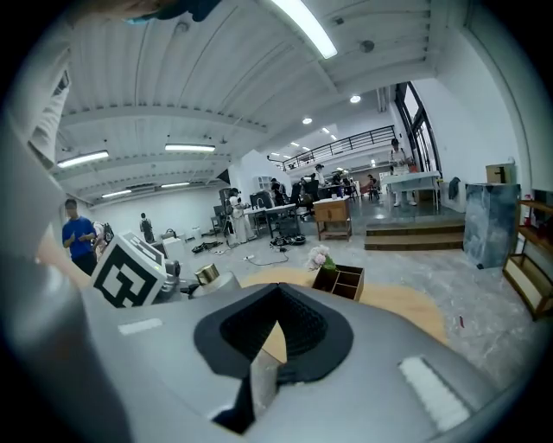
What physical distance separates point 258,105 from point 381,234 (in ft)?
10.049

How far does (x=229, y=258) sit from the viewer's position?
7.941 ft

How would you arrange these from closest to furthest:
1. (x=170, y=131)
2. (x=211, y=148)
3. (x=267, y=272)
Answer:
(x=267, y=272) → (x=170, y=131) → (x=211, y=148)

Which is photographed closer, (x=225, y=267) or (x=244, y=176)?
(x=225, y=267)

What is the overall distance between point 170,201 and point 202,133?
3576 mm

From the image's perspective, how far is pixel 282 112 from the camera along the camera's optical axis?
92.08 inches

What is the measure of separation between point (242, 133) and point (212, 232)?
4.220 meters

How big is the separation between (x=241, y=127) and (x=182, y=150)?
185.2cm

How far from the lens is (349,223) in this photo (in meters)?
2.120

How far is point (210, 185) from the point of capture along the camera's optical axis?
5.321 meters

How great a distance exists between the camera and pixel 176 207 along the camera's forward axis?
4.583 meters

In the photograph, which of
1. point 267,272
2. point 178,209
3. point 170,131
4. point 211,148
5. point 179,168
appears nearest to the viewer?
point 267,272

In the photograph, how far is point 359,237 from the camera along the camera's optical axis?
6.807 ft

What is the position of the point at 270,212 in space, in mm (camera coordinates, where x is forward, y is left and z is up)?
(3071, 198, 172)

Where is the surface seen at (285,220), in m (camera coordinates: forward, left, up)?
(3.279, -0.181, -0.013)

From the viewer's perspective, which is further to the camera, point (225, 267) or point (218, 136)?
point (218, 136)

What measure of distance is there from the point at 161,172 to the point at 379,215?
6.340 m

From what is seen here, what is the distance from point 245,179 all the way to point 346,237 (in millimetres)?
3711

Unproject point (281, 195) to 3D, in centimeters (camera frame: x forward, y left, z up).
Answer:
(497.3, -11.0, 94.8)

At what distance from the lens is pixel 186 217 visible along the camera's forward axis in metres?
4.808

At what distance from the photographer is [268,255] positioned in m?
2.210

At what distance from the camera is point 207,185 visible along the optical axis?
524.5 cm

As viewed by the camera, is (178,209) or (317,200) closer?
(317,200)
